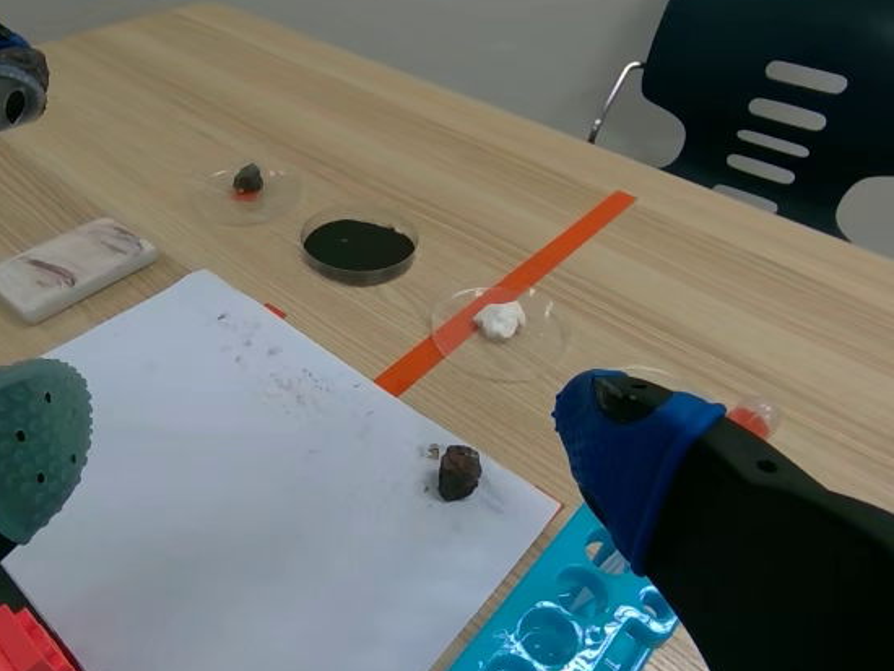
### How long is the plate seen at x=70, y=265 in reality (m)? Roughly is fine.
0.10 metres.

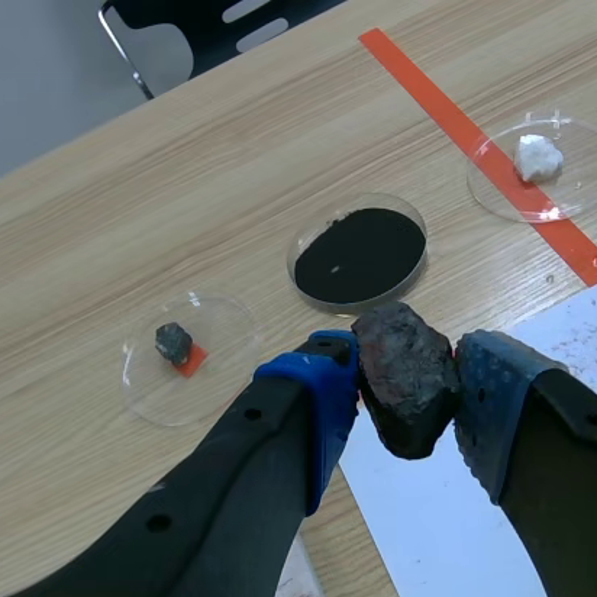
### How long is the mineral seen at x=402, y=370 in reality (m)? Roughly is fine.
0.03 metres.

